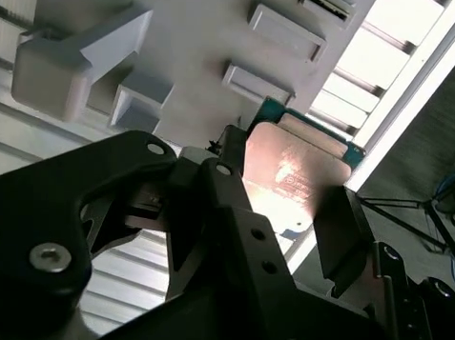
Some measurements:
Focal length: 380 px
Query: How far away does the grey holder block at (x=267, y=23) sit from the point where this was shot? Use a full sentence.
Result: Along the camera's viewing axis, the grey holder block at (x=267, y=23) is 269 mm out.
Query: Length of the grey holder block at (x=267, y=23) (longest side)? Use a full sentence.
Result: The estimated length of the grey holder block at (x=267, y=23) is 57 mm.
